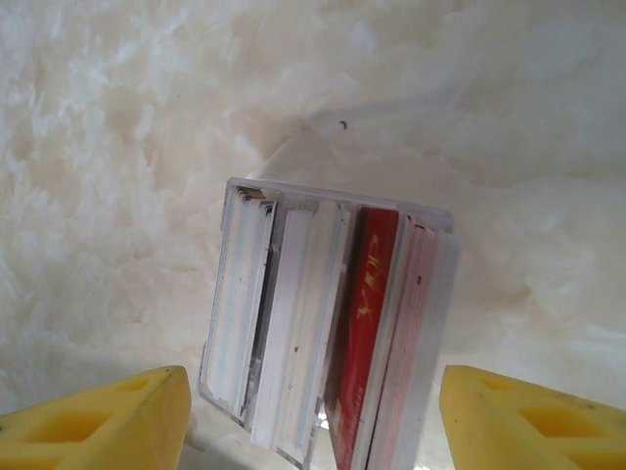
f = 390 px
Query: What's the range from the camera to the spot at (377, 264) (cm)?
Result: It's about 11.5 cm away.
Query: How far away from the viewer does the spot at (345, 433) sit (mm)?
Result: Roughly 122 mm.
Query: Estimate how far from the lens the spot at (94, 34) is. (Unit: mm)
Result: Looks like 284 mm.
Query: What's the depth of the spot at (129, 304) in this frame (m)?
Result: It's 0.270 m away.
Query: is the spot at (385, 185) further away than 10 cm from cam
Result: yes
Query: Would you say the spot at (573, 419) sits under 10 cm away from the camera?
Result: yes
